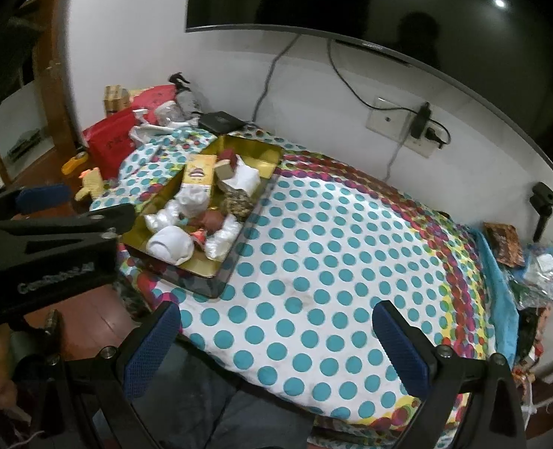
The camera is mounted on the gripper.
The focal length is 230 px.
<question>Say the depth of the spot at pixel x=323, y=46. (Unit: mm)</question>
<answer>401</answer>
<question>Let me know how far beyond the spot at pixel x=140, y=345 the spot at pixel x=257, y=165 sits along the viewing direction. (Unit: mm)</question>
<answer>421</answer>
<question>Range to the spot at pixel x=113, y=155 in mm?</question>
<answer>475</answer>
<question>Out of the spot at pixel x=416, y=234 and the spot at pixel x=253, y=235, which is closer in?</question>
<answer>spot at pixel x=253, y=235</answer>
